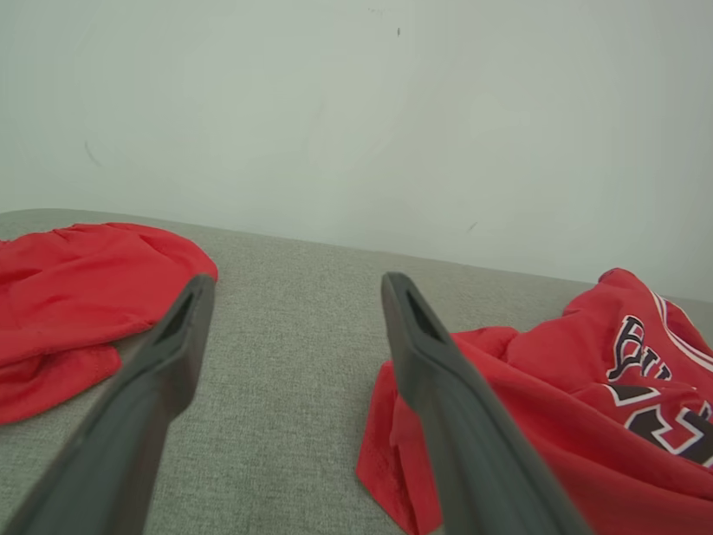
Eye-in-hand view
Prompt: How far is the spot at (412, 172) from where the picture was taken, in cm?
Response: 61.1

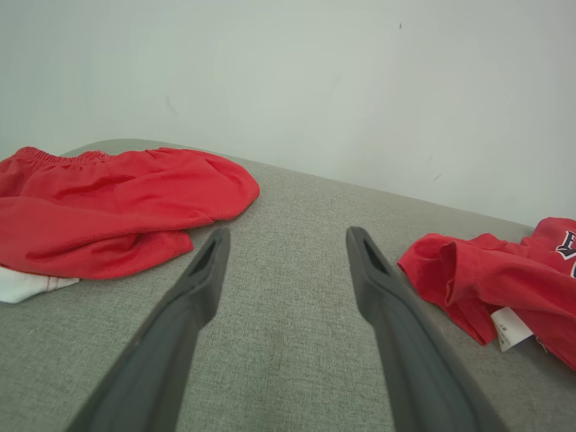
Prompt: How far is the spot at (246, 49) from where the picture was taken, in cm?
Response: 51.9

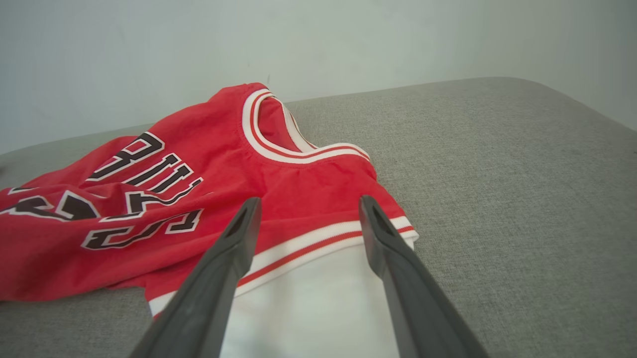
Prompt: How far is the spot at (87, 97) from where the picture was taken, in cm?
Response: 51.7

